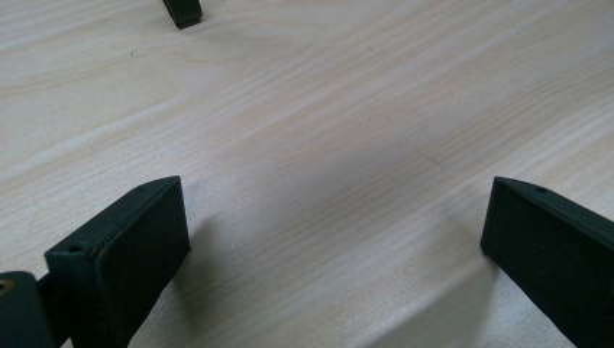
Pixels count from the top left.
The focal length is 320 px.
For the log: distance between the spot at [16, 222] and the spot at [500, 135] in centimeters? Format: JSON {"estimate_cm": 17.0}
What's the depth to the spot at [352, 251] in centimeters? Format: JSON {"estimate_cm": 9.8}
Camera-to-spot at [346, 326] range in centimeters? Format: JSON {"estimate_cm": 8.8}
What's the camera depth reading for the spot at [16, 222] in centimeters? Format: JSON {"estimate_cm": 10.2}
How much distance separates the camera from the spot at [509, 183] in centimeters? Format: JSON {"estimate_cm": 7.5}
The spot at [500, 135] — depth in centimeters? Format: JSON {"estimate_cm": 11.6}
